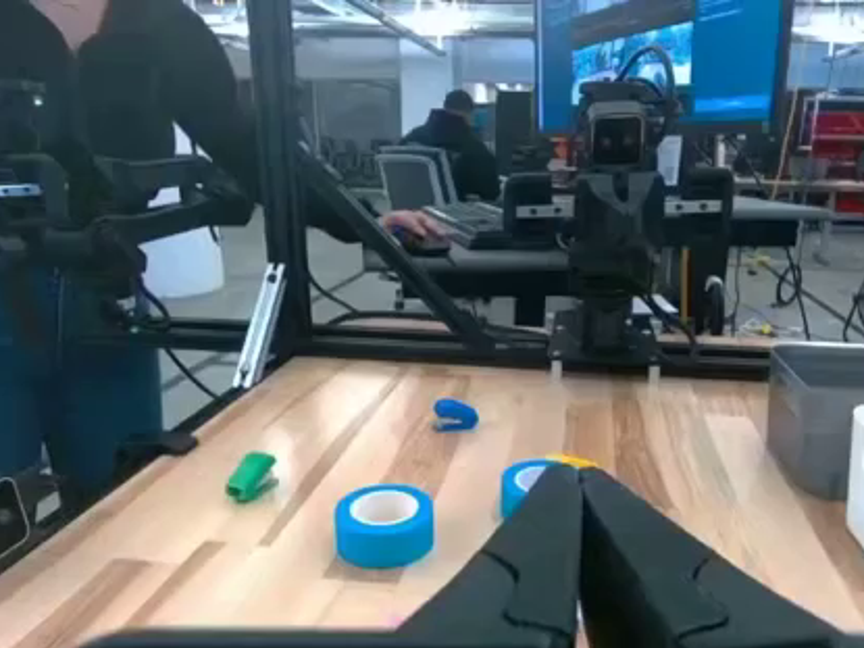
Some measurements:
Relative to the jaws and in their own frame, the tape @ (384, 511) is 95 millimetres left, 178 millimetres down and 281 millimetres forward.
